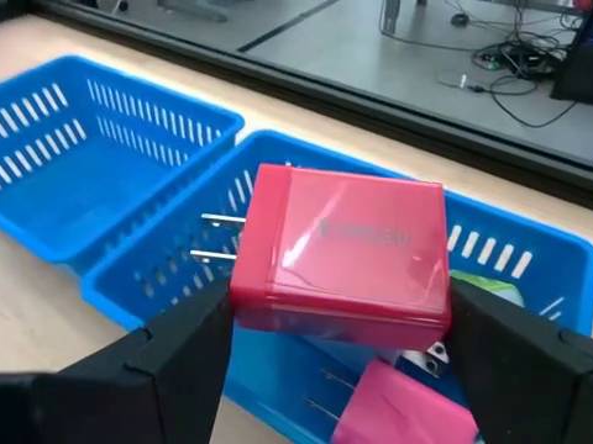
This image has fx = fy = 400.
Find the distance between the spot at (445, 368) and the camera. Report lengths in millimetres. roughly 167 mm
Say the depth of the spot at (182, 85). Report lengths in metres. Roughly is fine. roughly 0.35 m
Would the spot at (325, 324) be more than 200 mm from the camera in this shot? no
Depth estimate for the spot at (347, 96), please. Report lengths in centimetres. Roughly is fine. roughly 30 cm
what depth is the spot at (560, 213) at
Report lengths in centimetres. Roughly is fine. roughly 24 cm
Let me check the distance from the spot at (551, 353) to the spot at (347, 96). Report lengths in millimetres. roughly 258 mm
